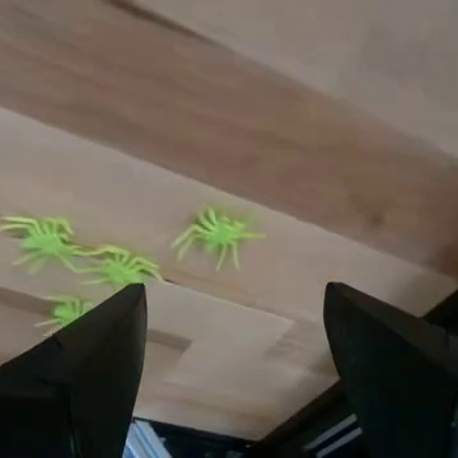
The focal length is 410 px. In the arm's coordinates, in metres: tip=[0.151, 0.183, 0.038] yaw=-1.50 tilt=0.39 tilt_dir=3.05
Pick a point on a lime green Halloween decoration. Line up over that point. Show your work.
Lime green Halloween decoration: pixel (218, 230)
Going straight down, the gripper lands at: (242, 193)
Error right in the image ≈ -0.007 m
Error up in the image ≈ -0.018 m
Image right, in the arm's axes = (cos(yaw), sin(yaw)) = (cos(-1.50), sin(-1.50)) = (0.071, -0.997)
Image up, in the arm's axes = (-sin(yaw), cos(yaw)) = (0.997, 0.071)
Move = error right · image right + error up · image up = -0.007 · (0.071, -0.997) + (-0.018) · (0.997, 0.071) = (-0.018, 0.006) m
Goal = tip + move = (0.151, 0.183) + (-0.018, 0.006) = (0.133, 0.189) m
Distance to move = √((-0.018)² + 0.006²) = 0.019 m
Lined up already (within 0.02 m)? 0.019 < 0.02, so yes
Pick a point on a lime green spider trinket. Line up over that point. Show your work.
Lime green spider trinket: pixel (46, 230)
Going straight down, the gripper lands at: (242, 193)
Error right in the image ≈ -0.073 m
Error up in the image ≈ -0.019 m
Image right, in the arm's axes = (cos(yaw), sin(yaw)) = (cos(-1.50), sin(-1.50)) = (0.071, -0.997)
Image up, in the arm's axes = (-sin(yaw), cos(yaw)) = (0.997, 0.071)
Move = error right · image right + error up · image up = -0.073 · (0.071, -0.997) + (-0.019) · (0.997, 0.071) = (-0.024, 0.071) m
Goal = tip + move = (0.151, 0.183) + (-0.024, 0.071) = (0.127, 0.254) m
Distance to move = √((-0.024)² + 0.071²) = 0.075 m
Lined up already (within 0.02 m)? 0.075 ≥ 0.02, so no
